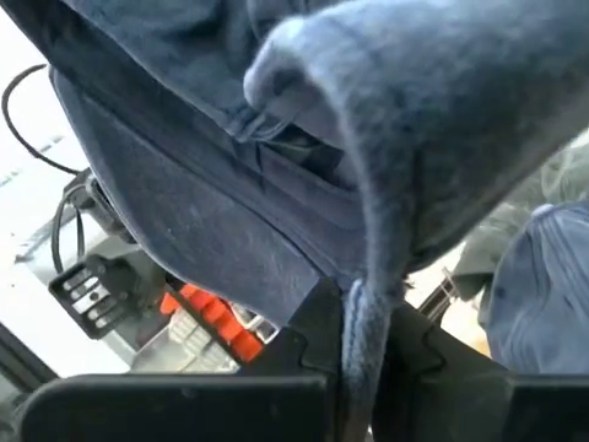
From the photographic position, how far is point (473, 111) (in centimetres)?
6.4

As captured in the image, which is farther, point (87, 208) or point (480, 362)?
point (87, 208)

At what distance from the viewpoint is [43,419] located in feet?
0.12

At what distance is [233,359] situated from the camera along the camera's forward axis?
269.9cm

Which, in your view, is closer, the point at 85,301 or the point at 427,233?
the point at 427,233

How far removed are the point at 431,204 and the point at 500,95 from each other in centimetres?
2.1

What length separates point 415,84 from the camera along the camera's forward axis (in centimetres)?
6.2

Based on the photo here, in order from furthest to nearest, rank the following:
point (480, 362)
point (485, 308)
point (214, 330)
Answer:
point (214, 330) → point (485, 308) → point (480, 362)

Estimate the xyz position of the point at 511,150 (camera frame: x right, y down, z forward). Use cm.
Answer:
(3.8, -1.2, 6.8)

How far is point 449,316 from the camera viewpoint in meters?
0.69

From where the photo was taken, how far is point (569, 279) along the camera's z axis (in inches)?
10.51

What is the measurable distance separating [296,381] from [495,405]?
2.0 cm

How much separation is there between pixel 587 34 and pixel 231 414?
0.261ft

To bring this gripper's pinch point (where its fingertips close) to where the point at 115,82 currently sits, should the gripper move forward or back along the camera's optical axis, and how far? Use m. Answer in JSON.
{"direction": "forward", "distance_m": 0.035}

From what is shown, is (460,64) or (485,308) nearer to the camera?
(460,64)

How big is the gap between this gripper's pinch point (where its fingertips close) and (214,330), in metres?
2.71

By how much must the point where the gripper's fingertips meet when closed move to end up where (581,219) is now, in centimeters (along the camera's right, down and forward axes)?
(20.0, -2.1, 17.9)

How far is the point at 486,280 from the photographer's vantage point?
1.192 feet

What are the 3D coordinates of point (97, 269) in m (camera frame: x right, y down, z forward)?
(-0.149, 0.037, 0.302)

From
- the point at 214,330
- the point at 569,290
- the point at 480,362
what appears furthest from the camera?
the point at 214,330

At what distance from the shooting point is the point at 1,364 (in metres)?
0.56

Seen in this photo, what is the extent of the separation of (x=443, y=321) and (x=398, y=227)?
0.70 meters

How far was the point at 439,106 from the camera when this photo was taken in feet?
0.20

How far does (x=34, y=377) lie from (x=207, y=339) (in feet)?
7.17

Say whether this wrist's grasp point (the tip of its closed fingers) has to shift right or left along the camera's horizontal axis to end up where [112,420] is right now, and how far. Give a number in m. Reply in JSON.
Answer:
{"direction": "left", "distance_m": 0.030}

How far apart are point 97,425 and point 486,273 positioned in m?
0.38

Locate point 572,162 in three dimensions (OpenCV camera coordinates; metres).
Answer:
(0.235, -0.049, 0.326)
